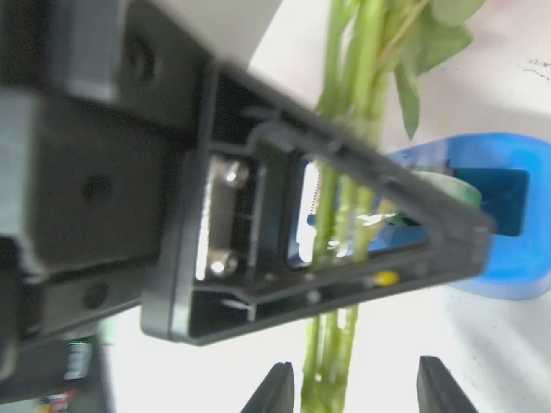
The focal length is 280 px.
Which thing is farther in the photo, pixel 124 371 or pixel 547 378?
pixel 124 371

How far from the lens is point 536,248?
0.082m

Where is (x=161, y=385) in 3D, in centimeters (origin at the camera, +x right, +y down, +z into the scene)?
(-9.2, 14.0, 25.3)

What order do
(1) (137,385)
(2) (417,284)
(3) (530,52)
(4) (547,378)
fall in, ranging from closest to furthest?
(2) (417,284), (4) (547,378), (3) (530,52), (1) (137,385)

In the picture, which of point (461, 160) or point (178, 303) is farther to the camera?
point (461, 160)

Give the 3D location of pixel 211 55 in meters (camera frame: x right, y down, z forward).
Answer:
(-0.015, -0.034, 0.072)

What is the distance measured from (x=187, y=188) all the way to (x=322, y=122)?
1.45 inches

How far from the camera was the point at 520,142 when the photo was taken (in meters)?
0.091

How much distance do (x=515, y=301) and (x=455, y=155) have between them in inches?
2.73

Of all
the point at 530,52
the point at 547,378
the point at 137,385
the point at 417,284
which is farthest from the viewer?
the point at 137,385

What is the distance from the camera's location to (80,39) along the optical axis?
0.181 feet

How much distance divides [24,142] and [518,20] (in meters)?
0.216

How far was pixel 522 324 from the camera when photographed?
0.107 m

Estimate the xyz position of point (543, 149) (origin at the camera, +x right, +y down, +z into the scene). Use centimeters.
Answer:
(9.6, -1.9, 8.7)

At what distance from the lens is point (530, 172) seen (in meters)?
0.088

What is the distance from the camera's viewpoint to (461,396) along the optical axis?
6.2cm

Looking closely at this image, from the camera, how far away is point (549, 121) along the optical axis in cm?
11.8

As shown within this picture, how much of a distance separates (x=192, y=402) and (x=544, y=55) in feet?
1.011

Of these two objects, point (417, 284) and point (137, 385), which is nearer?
point (417, 284)

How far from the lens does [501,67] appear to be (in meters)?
0.139

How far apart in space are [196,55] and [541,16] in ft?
0.611

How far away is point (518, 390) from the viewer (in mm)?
103

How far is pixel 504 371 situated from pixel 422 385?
7.0cm
